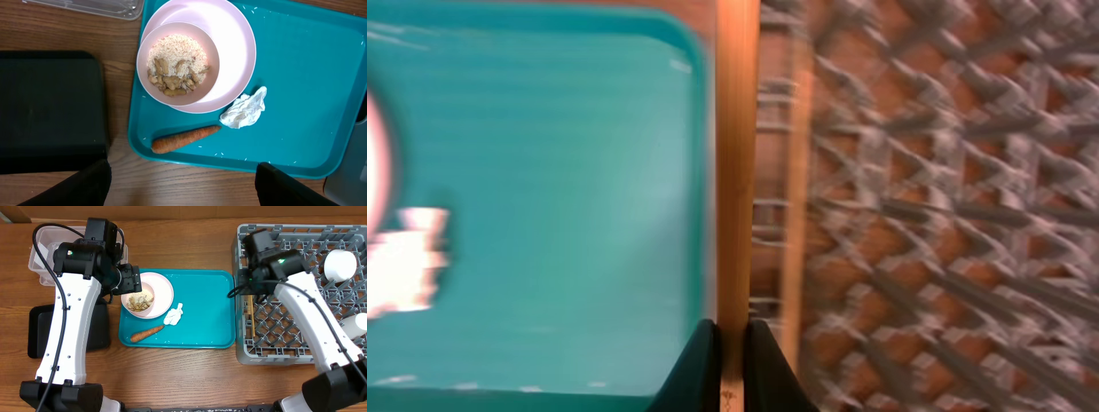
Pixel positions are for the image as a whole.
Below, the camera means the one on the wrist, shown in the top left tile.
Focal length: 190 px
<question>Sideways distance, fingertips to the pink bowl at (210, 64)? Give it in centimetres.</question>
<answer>right by 4.1 centimetres</answer>
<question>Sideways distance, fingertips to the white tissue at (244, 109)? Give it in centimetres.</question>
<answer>right by 10.4 centimetres</answer>
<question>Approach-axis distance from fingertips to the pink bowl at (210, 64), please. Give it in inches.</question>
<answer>approximately 8.5 inches</answer>
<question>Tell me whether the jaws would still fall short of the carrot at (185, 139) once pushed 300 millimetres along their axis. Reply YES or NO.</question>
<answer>NO</answer>
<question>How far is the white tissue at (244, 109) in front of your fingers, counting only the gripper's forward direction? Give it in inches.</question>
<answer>approximately 8.4 inches</answer>
